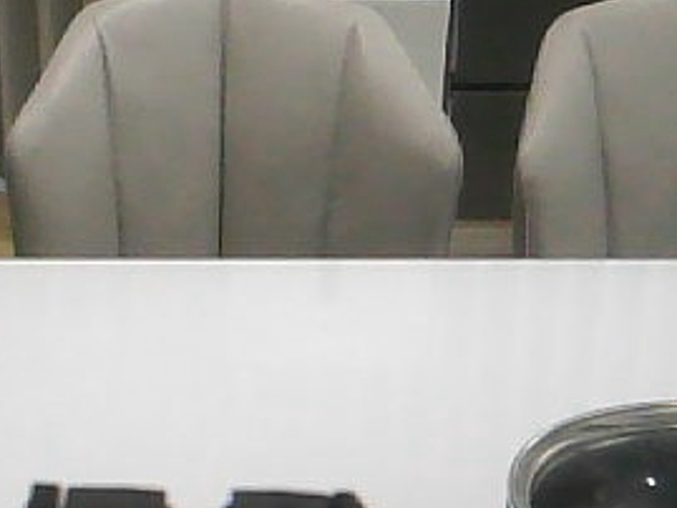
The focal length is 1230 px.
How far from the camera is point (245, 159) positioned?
4.344 feet

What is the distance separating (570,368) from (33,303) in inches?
13.51

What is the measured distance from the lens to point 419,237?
1266 mm

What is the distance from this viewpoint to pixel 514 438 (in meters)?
0.636

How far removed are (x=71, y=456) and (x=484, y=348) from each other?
0.911 ft

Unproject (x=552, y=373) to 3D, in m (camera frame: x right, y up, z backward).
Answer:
(0.122, -0.069, -0.725)

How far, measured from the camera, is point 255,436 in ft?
2.050

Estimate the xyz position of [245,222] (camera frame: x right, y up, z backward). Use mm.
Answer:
(-100, 34, -1330)

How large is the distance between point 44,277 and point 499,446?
37.3cm

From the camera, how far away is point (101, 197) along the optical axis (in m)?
1.258

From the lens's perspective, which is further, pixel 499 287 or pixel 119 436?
pixel 499 287

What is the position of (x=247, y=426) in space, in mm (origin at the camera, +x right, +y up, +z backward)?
(-47, -90, -637)

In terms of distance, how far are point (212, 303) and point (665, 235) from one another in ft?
2.237

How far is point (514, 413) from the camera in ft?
2.191

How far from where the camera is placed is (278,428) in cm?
63.6

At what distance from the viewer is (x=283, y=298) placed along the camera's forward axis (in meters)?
0.836

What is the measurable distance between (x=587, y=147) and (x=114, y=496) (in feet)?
3.989

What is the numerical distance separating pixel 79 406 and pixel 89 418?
0.75 inches

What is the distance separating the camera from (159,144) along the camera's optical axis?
129.3 centimetres
